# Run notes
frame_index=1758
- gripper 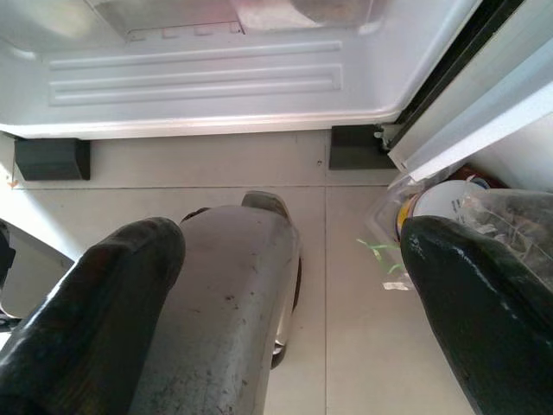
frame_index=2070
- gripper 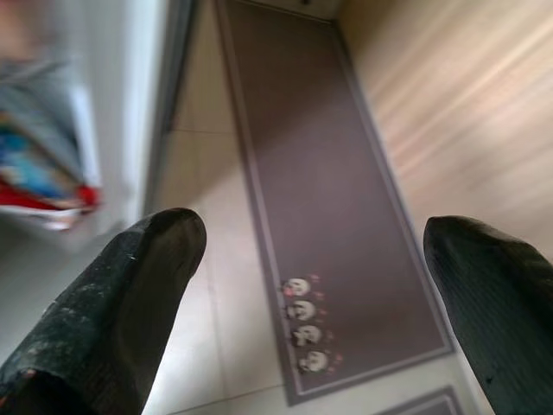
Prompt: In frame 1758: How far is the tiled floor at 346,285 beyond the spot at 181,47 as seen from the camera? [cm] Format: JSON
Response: {"answer_cm": 7.9}

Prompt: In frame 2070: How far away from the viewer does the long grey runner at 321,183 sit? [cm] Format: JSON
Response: {"answer_cm": 92.0}

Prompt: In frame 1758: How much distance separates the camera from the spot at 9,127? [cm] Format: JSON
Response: {"answer_cm": 54.5}

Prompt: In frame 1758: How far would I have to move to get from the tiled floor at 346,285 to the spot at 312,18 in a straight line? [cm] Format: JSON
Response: {"answer_cm": 37.3}

